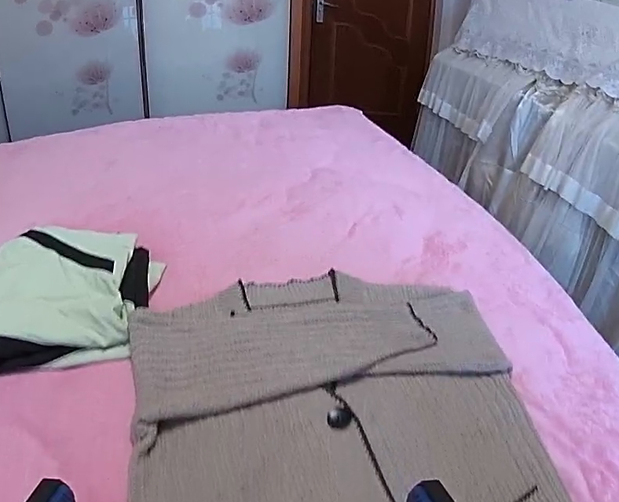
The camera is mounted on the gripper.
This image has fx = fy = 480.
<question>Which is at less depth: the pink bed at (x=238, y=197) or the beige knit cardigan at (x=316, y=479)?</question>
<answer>beige knit cardigan</answer>
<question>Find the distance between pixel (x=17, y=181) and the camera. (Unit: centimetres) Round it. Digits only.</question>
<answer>114</answer>
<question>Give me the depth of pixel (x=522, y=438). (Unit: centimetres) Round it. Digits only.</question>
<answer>54</answer>
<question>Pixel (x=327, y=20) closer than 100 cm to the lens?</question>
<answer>no</answer>
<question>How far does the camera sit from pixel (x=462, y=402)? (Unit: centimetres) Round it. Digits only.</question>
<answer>58</answer>
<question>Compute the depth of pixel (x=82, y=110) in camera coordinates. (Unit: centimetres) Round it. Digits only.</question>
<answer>207</answer>
